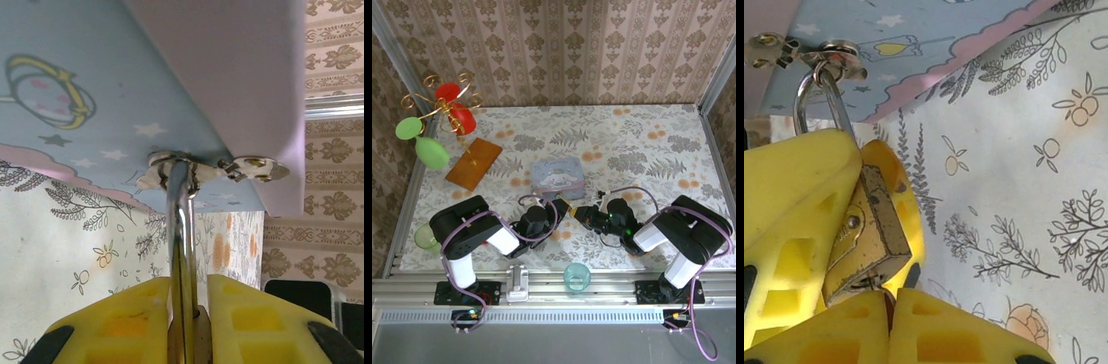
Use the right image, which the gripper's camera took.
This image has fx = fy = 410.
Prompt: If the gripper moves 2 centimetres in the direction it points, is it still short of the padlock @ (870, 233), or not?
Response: No

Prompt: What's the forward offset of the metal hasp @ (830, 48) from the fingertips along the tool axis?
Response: 5.5 centimetres

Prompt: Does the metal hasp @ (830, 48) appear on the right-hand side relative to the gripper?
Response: No

